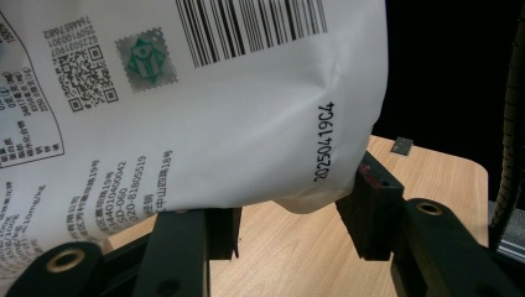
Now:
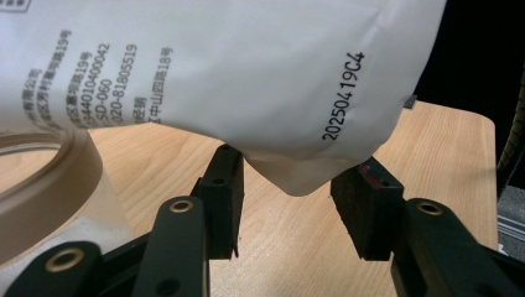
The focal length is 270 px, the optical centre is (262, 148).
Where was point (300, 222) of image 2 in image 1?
[298, 287]
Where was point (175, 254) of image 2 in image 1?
on the gripper
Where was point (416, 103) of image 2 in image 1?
[412, 148]
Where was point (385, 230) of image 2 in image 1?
on the gripper
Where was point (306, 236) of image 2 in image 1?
out of view
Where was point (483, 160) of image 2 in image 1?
[476, 215]
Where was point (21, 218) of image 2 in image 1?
out of view
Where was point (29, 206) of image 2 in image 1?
out of view
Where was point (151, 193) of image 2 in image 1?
hidden
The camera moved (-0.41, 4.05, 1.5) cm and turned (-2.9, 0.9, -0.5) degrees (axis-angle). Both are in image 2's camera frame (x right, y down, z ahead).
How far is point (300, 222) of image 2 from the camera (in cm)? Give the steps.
Match in image 1: (298, 287)
Lens distortion: small
Corrected for the turn = (298, 287) rotated by (2.9, -0.9, 0.5) degrees = (292, 270)
Parallax in y = 270 − 222 = 48 px
Pixels from centre = 270 − 148 = 122 px
Depth = (focal length × move down − pixels from centre × move ahead) / parallax = (270 × 4.05 − 122 × 1.5) / 48 = (1093.5 − 183) / 48 = 910.5 / 48 = 19.0 cm
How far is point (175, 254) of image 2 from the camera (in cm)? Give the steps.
Match in image 1: it moves with the camera, so can't triangulate
Depth by eye ≈ 5.3 cm
